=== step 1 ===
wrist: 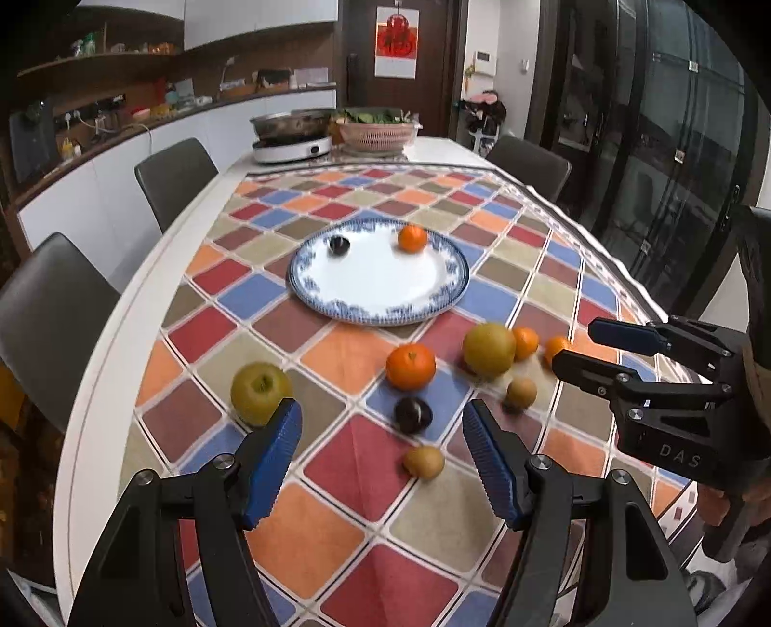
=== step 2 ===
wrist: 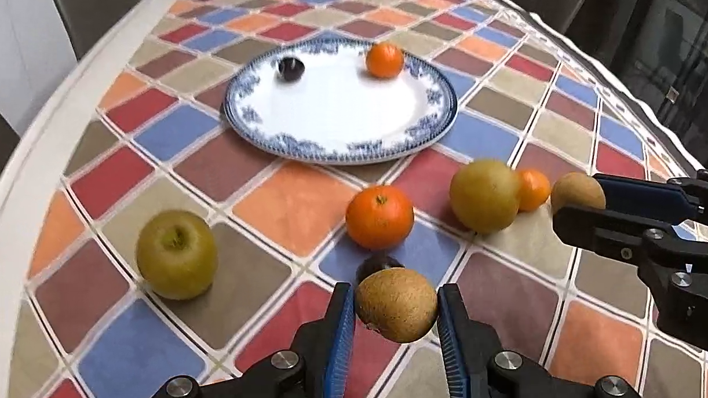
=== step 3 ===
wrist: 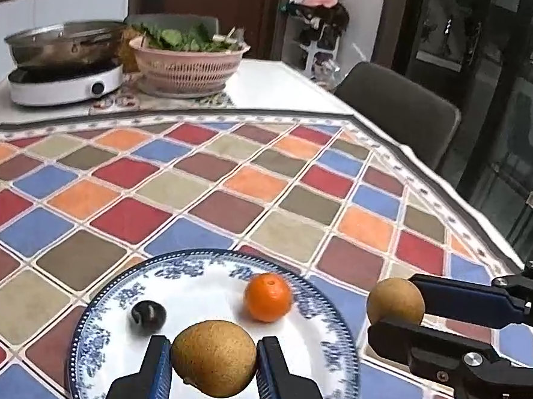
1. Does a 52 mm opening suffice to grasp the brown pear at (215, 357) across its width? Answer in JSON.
{"answer": true}
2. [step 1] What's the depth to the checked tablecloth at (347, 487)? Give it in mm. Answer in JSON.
{"answer_mm": 186}
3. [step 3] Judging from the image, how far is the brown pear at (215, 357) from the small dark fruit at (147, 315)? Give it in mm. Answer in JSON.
{"answer_mm": 173}
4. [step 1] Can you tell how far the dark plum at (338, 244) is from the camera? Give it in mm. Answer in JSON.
{"answer_mm": 366}
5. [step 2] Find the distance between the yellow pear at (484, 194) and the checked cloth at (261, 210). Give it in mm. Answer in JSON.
{"answer_mm": 144}
